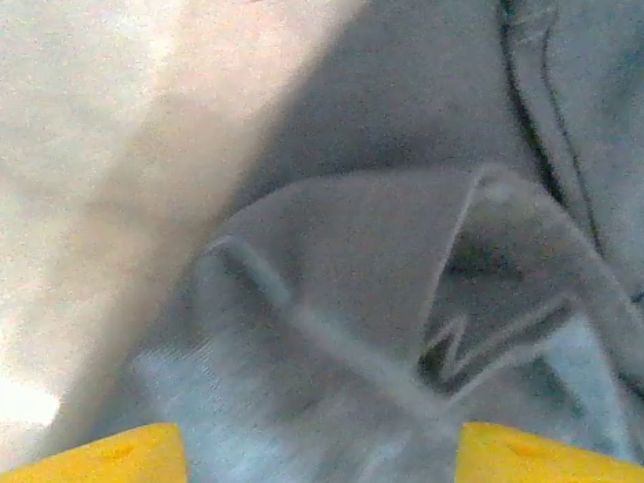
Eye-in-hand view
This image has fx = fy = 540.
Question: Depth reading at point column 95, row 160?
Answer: 9.9 cm

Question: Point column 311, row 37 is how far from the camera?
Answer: 10.9 cm

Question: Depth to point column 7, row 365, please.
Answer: 10.7 cm

